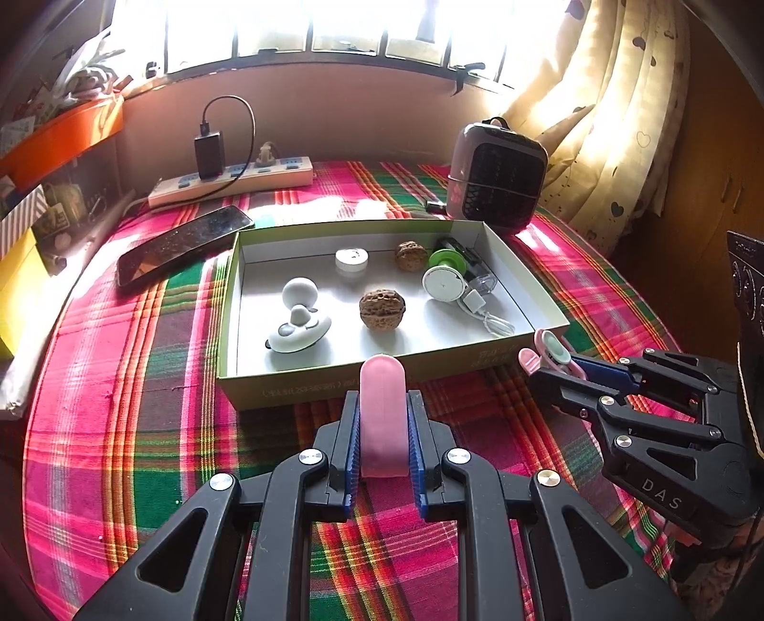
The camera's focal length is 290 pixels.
To grasp the pink rounded block located at (383, 378), the gripper must open about 1.7 centimeters.
When the phone and the green-rimmed white box are compared by distance to the camera, the closer is the green-rimmed white box.
Going straight from the green-rimmed white box located at (245, 376) to the white cap located at (351, 259) covers 13.4 centimeters.
